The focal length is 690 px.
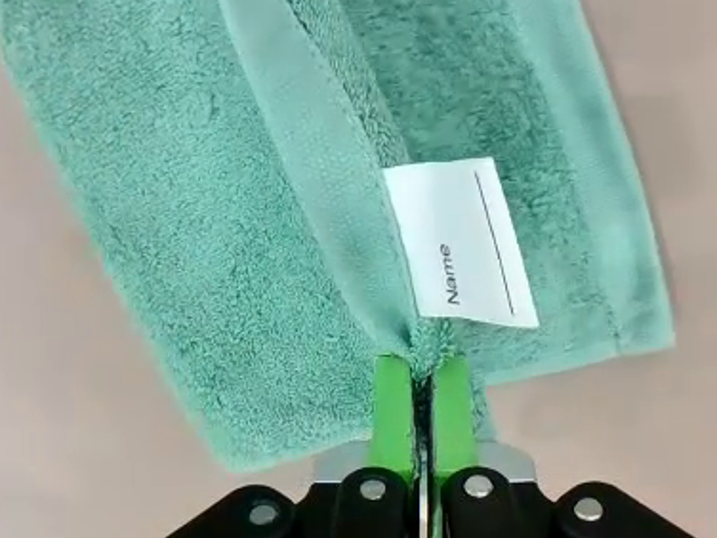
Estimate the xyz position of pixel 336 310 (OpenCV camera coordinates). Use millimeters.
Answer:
(-7, 13, 221)

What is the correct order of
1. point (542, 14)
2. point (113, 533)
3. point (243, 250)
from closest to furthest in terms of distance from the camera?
point (542, 14)
point (243, 250)
point (113, 533)

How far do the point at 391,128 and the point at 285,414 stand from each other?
0.115 metres

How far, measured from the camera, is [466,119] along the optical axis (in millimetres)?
183

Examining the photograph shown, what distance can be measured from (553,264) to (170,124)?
4.93 inches

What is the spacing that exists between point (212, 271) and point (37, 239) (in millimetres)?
84

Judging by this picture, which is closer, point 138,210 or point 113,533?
point 138,210

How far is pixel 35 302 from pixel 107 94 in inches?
4.14

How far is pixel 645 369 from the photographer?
0.678ft

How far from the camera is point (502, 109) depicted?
18.0 centimetres

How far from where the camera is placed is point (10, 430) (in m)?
0.313

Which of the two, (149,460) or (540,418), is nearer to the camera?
(540,418)

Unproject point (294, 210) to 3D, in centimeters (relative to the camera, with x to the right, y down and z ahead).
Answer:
(-1.9, -1.7, 20.8)

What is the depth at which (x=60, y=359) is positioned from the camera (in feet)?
0.912

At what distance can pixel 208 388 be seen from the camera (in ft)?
0.824

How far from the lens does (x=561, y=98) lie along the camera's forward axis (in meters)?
0.179

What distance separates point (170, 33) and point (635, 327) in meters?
0.168

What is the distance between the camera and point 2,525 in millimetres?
357

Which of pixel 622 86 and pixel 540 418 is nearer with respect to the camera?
pixel 622 86

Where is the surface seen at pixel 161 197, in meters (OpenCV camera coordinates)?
(-0.065, -0.023, 0.221)

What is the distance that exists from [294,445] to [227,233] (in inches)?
3.35

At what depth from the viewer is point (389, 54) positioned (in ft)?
0.595

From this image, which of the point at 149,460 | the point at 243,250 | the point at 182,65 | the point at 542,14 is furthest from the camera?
the point at 149,460
